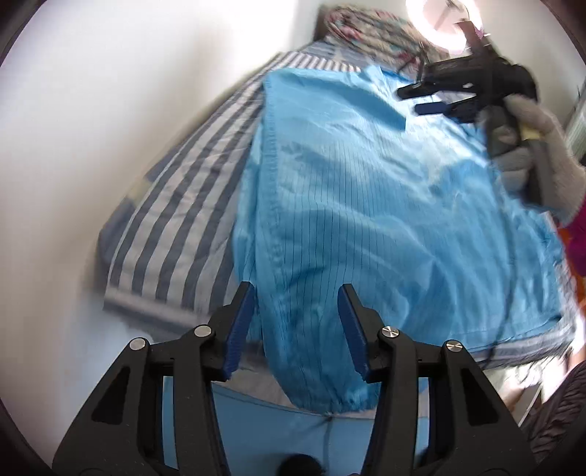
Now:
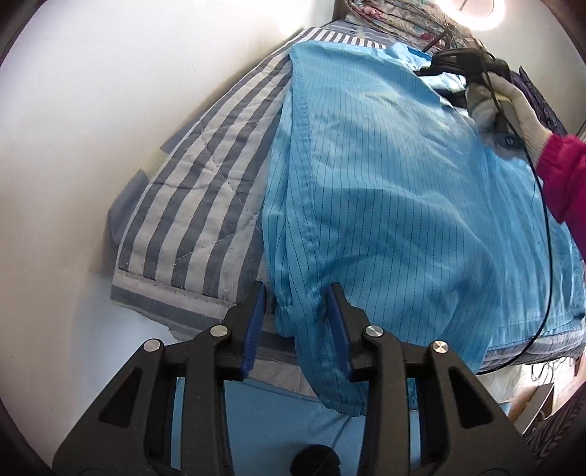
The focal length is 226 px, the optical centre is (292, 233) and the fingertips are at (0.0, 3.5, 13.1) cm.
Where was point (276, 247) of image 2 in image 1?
[245, 264]
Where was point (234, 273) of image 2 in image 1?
[207, 289]
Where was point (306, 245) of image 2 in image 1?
[272, 259]
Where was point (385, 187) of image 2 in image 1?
[342, 210]
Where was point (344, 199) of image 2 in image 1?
[305, 220]
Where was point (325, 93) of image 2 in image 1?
[293, 123]
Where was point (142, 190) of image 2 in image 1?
[129, 217]
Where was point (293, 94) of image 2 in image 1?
[263, 125]
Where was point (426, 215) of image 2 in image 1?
[380, 233]
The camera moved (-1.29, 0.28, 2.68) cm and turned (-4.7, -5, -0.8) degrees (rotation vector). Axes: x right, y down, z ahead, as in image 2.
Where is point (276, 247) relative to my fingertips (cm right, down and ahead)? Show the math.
Match in image 1: (245, 264)
Lens distortion: too large to triangulate
Depth ~ 12.8 cm
Right of the camera = (x - centre x) * depth / focal length = (276 - 292) * 12.8 / 226 = -0.9 cm
Down from the camera = (y - centre y) * depth / focal length = (247 - 233) * 12.8 / 226 = 0.8 cm
Offset = (right, down, depth) - fingertips = (-0.9, 0.8, 12.8) - (0.0, 3.5, 13.1) = (-0.9, -2.7, -0.3) cm
Between the fingers? no
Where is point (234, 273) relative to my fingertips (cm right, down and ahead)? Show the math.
Match in image 1: (207, 289)
Lens distortion: small
Corrected for the turn = (207, 289) rotated by (4.7, 5, 0.8) degrees = (229, 267)
Shift in y = 267 - 273 = -6 px, too small to triangulate
Depth ~ 12.9 cm
Right of the camera = (x - centre x) * depth / focal length = (234 - 292) * 12.9 / 226 = -3.3 cm
Down from the camera = (y - centre y) * depth / focal length = (273 - 233) * 12.9 / 226 = 2.3 cm
Offset = (right, down, depth) - fingertips = (-3.3, 2.3, 12.9) - (0.0, 3.5, 13.1) = (-3.3, -1.2, -0.2) cm
Between the fingers? maybe
